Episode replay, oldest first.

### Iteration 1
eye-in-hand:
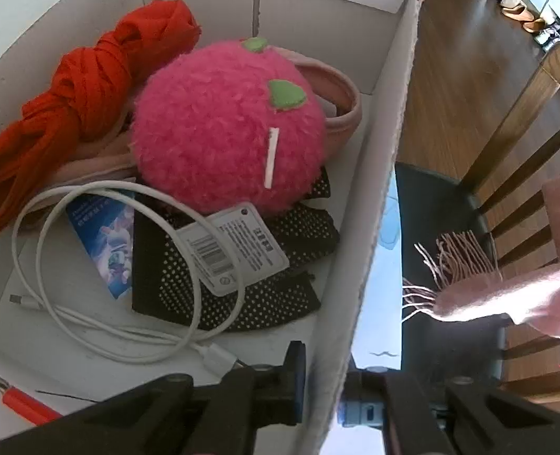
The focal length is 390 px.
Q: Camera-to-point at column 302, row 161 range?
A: ~173 mm.
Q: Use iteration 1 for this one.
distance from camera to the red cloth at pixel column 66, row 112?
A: ~176 mm.
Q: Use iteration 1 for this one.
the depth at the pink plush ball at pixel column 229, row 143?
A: ~154 mm.

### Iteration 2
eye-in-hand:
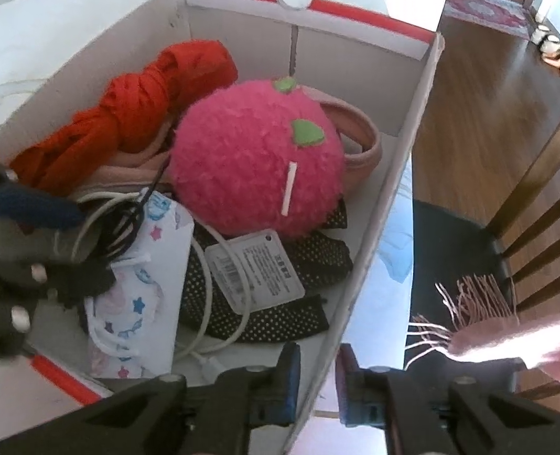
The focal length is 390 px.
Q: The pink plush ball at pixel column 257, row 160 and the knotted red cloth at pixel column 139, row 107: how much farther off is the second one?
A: ~38 mm.
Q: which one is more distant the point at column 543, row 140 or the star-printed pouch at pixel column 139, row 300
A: The point at column 543, row 140.
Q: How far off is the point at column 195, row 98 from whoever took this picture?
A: ~241 mm.
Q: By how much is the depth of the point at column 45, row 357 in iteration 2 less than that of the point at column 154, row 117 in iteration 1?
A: 44 mm.
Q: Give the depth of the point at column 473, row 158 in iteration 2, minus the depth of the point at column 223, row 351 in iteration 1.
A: 1132 mm.
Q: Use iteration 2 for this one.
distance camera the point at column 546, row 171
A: ~502 mm.
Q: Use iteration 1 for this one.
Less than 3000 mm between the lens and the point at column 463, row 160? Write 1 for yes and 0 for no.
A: 1
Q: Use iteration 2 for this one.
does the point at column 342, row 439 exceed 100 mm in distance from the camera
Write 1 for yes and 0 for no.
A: 1
